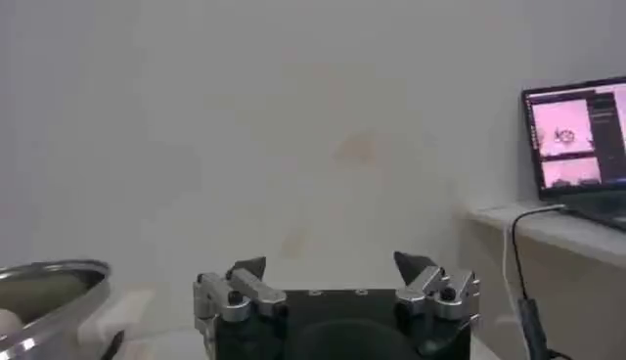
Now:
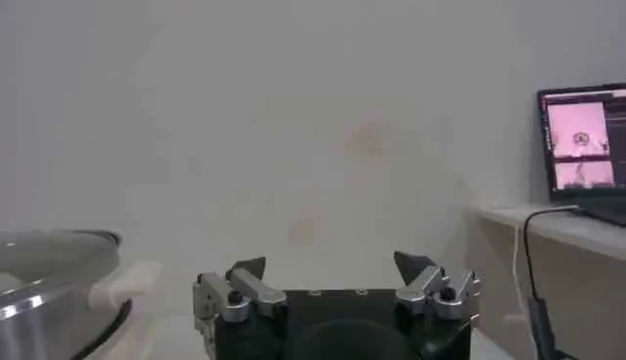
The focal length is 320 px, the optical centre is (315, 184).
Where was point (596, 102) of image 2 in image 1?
[579, 99]
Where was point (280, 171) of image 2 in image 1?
[270, 184]
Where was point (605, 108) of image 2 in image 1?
[589, 104]
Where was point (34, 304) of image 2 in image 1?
[27, 347]
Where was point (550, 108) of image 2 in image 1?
[534, 107]
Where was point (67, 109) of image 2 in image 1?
[55, 134]
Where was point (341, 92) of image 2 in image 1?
[327, 103]
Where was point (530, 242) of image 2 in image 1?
[518, 243]
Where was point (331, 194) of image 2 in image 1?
[321, 204]
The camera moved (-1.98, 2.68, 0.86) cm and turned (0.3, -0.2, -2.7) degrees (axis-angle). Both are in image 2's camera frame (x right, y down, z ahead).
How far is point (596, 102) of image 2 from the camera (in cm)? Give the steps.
Same point in image 1: (579, 99)
Lens distortion: small
With the camera's turn undone = (579, 99) rotated by (-0.3, 0.2, 2.7) degrees = (584, 113)
Shift in x = 584 - 596 = -12 px
Pixels from centre = 584 - 315 = 269 px
Depth = (focal length * move right - pixels from centre * move ahead) / shift = (320 * (-1.98) - 269 * 0.86) / (-12) = (-633.6 - 231.34) / (-12) = -864.94 / (-12) = 72.1 cm
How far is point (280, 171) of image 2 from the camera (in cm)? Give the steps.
Same point in image 1: (270, 184)
Lens distortion: small
With the camera's turn undone = (270, 184) rotated by (-0.3, 0.2, 2.7) degrees = (271, 184)
Shift in y = 184 - 171 = 13 px
Pixels from centre = 184 - 184 = 0 px
Depth = (focal length * move down - pixels from centre * move ahead) / shift = (320 * 2.68 - 0 * 0.86) / 13 = (857.6 - 0) / 13 = 857.6 / 13 = 66.0 cm
